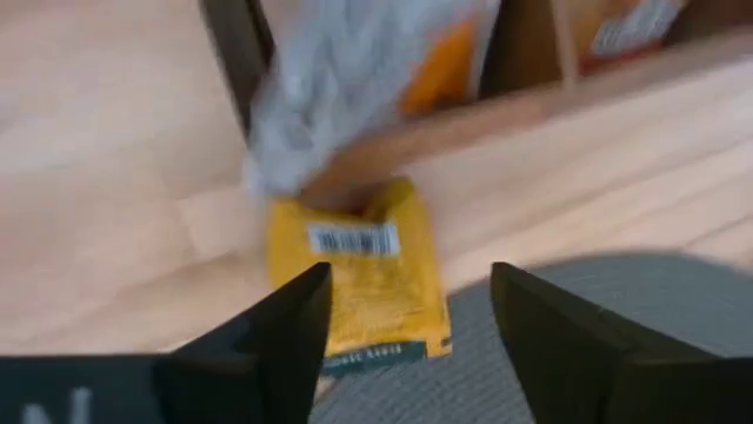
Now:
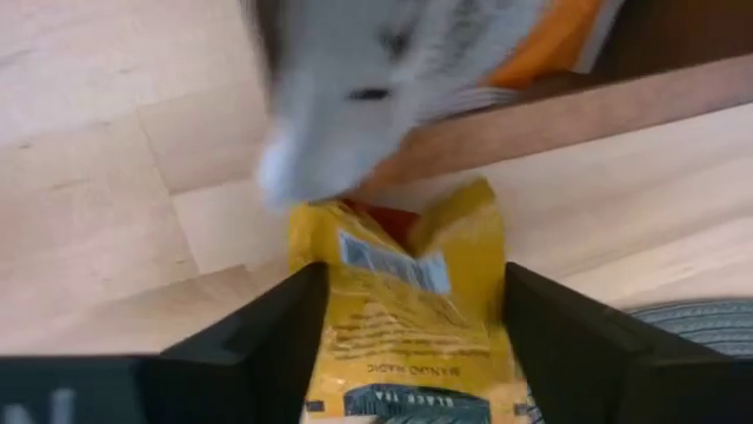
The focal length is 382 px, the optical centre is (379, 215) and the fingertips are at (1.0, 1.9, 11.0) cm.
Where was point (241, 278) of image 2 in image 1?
[234, 260]
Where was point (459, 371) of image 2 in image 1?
[404, 325]
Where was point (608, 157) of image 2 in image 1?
[503, 154]
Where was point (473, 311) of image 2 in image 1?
[414, 270]
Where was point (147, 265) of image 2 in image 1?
[159, 255]
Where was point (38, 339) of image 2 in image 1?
[75, 318]
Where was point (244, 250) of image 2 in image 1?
[234, 239]
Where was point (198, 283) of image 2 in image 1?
[200, 265]
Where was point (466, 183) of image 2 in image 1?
[394, 180]
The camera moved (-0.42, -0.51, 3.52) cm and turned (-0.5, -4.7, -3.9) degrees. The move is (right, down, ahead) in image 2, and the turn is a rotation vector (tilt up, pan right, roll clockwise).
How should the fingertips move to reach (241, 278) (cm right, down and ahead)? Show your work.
Same point in image 1: (234, 260)
Lens distortion: small
With the camera's turn undone = (234, 260) rotated by (0.5, 4.7, 3.9) degrees = (266, 247)
Shift in y = 247 - 278 = -31 px
Pixels from centre = 247 - 215 = 32 px
Depth = (focal length * move down - pixels from centre * move ahead) / shift = (382 * (-0.51) - 32 * 3.52) / (-31) = (-194.82 - 112.64) / (-31) = -307.46 / (-31) = 9.9 cm
Right of the camera = (x - centre x) * depth / focal length = (241 - 379) * 9.9 / 382 = -3.6 cm
Down from the camera = (y - centre y) * depth / focal length = (278 - 215) * 9.9 / 382 = 1.6 cm
From the fingertips = (right, down, depth) - fingertips = (-3.6, 1.6, 9.9) - (1.0, 1.9, 11.0) = (-4.6, -0.3, -1.1) cm
Between the fingers? maybe
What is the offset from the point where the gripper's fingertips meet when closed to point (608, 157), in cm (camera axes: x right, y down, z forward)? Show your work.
Same point in image 1: (503, 154)
Lens distortion: small
With the camera's turn undone = (503, 154) rotated by (0.5, 4.7, 3.9) degrees = (543, 159)
Shift in x = 543 - 608 = -65 px
Pixels from centre = 543 - 379 = 164 px
Depth = (focal length * move right - pixels from centre * move ahead) / shift = (382 * (-0.42) - 164 * 3.52) / (-65) = (-160.44 - 577.28) / (-65) = -737.72 / (-65) = 11.3 cm
Right of the camera = (x - centre x) * depth / focal length = (608 - 379) * 11.3 / 382 = 6.8 cm
Down from the camera = (y - centre y) * depth / focal length = (157 - 215) * 11.3 / 382 = -1.7 cm
From the fingertips = (right, down, depth) - fingertips = (6.8, -1.7, 11.3) - (1.0, 1.9, 11.0) = (5.8, -3.6, 0.3) cm
Between the fingers? no
